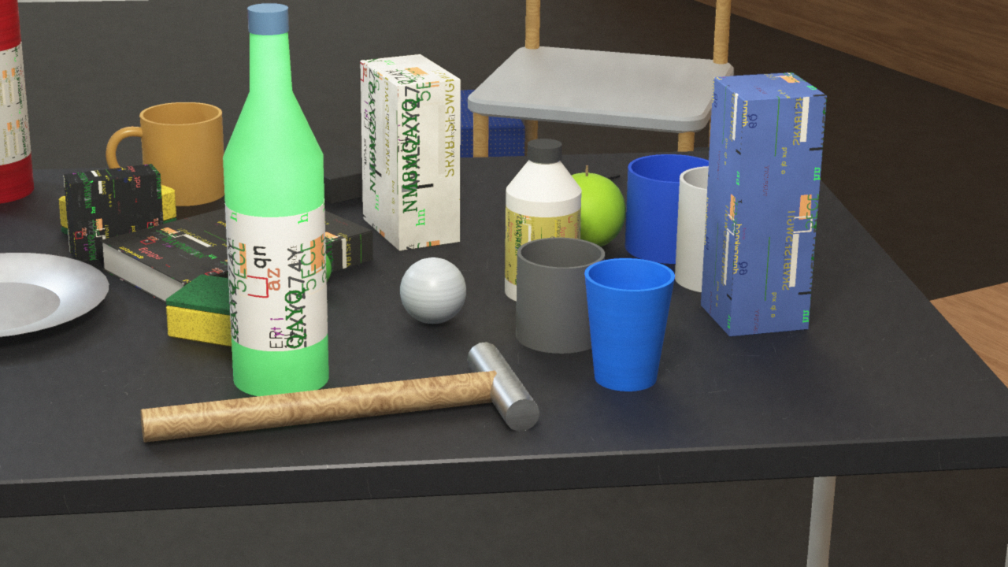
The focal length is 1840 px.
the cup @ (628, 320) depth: 1.42 metres
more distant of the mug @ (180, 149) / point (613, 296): the mug @ (180, 149)
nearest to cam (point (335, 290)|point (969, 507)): point (335, 290)
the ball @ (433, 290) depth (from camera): 1.54 metres
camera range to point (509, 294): 1.63 metres
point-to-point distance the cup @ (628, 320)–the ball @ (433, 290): 0.20 metres
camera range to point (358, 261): 1.71 metres
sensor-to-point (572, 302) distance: 1.51 metres
